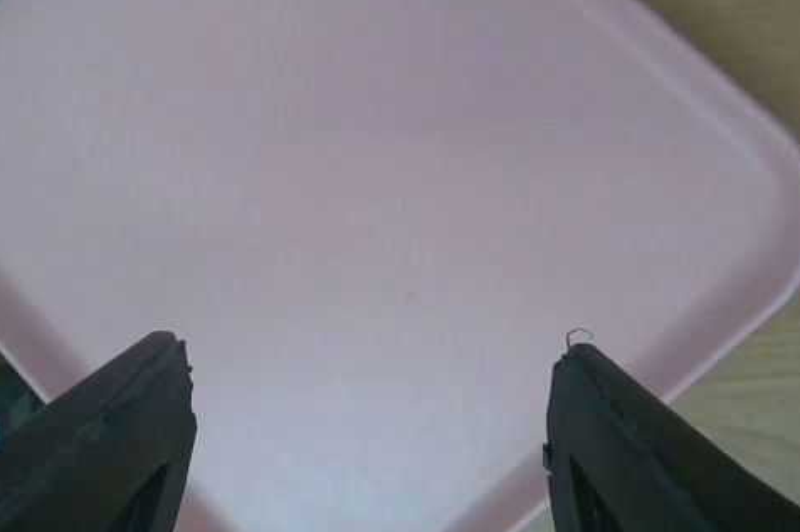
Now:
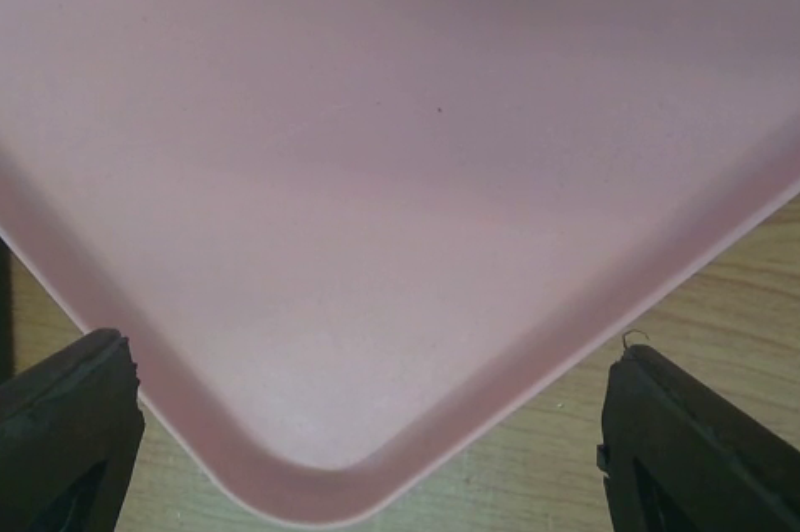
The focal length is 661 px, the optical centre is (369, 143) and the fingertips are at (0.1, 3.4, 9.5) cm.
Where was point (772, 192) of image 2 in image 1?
[704, 353]
